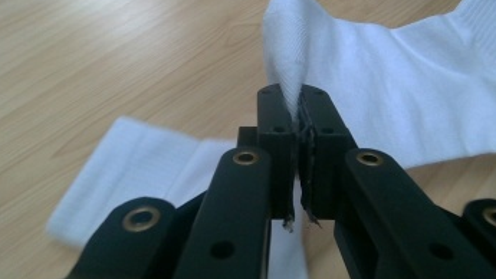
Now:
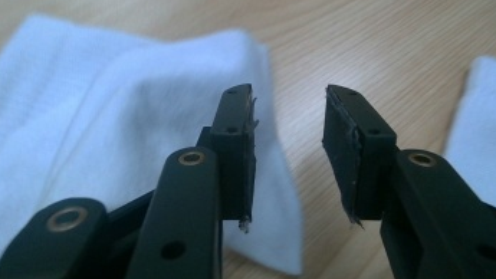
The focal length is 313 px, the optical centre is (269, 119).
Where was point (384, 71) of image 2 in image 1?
hidden
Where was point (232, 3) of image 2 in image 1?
[252, 86]
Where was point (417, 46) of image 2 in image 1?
hidden
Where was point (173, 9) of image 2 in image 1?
[207, 93]
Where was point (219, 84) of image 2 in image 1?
hidden
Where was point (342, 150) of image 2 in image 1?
on the gripper
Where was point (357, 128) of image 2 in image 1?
on the gripper
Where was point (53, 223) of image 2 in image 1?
on the gripper
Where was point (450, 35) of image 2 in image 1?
hidden
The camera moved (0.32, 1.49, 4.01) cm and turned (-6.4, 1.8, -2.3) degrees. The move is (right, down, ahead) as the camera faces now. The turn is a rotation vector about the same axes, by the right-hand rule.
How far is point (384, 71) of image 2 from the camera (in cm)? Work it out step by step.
Match in image 1: hidden, so can't triangulate
Estimated depth ≈ 14.6 cm
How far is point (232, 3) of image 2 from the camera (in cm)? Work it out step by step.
Match in image 1: (252, 86)
Lens distortion: small
Corrected for the turn = (252, 86) rotated by (6.4, -1.8, 2.3) degrees = (244, 49)
Disparity in y = 49 - 3 = 46 px
Pixels from centre = 49 - 119 = -70 px
Depth = (focal length × move down - pixels from centre × move ahead) / disparity = (313 × 1.49 - (-70) × 4.01) / 46 = (466.37 - (-280.7)) / 46 = 747.07 / 46 = 16.2 cm
